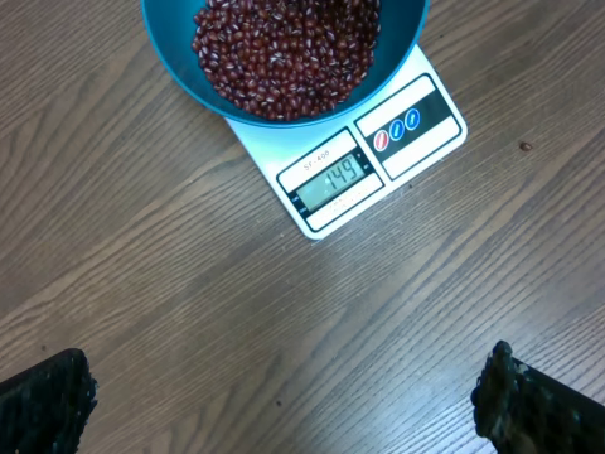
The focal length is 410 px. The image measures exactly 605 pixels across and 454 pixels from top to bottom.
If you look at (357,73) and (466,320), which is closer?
(357,73)

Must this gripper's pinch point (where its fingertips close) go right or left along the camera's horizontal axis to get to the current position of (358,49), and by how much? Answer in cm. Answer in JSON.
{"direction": "right", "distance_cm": 4.2}

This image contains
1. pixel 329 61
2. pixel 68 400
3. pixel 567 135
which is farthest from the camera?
pixel 567 135

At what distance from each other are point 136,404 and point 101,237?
14.7 centimetres

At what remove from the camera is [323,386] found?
0.347m

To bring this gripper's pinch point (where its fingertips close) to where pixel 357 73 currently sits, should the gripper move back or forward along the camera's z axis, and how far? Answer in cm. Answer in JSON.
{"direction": "forward", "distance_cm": 18.9}

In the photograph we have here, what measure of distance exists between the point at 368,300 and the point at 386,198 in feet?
0.283

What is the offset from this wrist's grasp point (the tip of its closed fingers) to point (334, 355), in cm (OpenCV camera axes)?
(3.0, 7.4, 25.1)

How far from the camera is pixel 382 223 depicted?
34.1 centimetres

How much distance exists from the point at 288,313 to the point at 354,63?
0.201 m

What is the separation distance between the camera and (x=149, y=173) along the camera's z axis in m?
0.341

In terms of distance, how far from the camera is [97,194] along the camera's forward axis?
34.3 cm

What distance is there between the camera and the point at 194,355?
1.137ft

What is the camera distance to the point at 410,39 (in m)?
0.242

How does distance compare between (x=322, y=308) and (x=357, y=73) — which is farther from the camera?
(x=322, y=308)

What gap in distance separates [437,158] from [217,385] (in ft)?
0.859

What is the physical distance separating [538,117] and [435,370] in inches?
8.85

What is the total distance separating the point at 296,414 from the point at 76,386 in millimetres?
291

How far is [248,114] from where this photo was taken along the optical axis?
10.91 inches

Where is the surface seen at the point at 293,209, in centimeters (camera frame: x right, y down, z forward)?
(-0.8, -1.3, 32.4)

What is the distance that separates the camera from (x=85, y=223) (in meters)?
0.343

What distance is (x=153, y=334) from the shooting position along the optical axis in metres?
0.346

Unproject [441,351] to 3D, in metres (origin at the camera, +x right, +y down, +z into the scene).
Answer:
(0.117, 0.104, 0.345)

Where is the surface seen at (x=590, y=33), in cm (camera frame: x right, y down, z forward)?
(23.3, -15.7, 33.4)

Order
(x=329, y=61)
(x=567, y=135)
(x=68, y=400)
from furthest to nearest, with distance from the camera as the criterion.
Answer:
(x=567, y=135)
(x=329, y=61)
(x=68, y=400)

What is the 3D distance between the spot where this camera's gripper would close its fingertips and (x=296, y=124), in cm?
16.8
